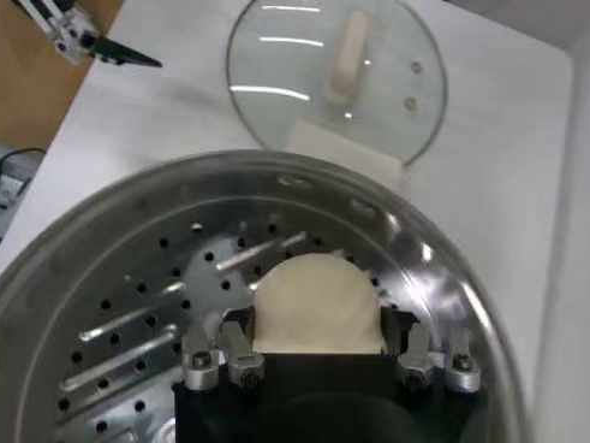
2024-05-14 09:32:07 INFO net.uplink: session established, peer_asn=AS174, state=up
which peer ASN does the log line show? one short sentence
The log line shows peer ASN AS174.
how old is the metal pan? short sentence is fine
I can't tell the pan's age from a photo.
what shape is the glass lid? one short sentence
The glass lid is round.
What's the range from the camera to the steamed baozi at pixel column 316, row 307 (cm)? Just the number.
22.6
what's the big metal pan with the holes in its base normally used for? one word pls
Steaming
Depth reading at point column 82, row 349 (cm)? Just the number.
24.8
If I'm looking through this camera, how far away is point column 126, row 289 (cm)? Just the number.
26.1
